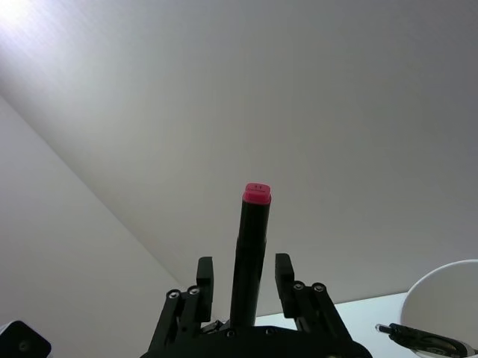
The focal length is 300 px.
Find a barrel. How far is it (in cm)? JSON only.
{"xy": [250, 254], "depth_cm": 15.9}
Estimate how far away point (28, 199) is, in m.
0.794
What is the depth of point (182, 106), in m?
0.477
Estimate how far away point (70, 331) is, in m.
0.747
